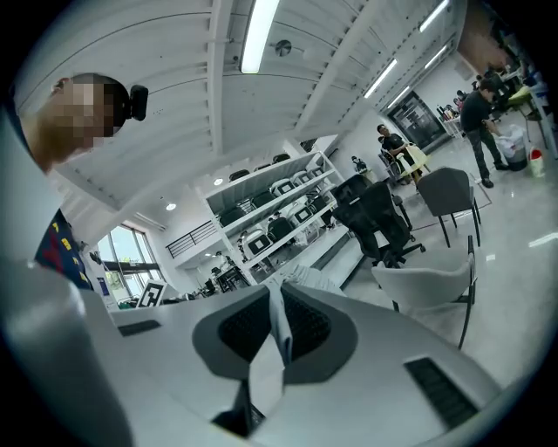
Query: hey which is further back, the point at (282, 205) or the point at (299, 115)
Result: point at (299, 115)
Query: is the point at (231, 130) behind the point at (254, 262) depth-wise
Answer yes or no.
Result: yes
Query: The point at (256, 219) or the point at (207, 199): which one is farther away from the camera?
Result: point at (256, 219)
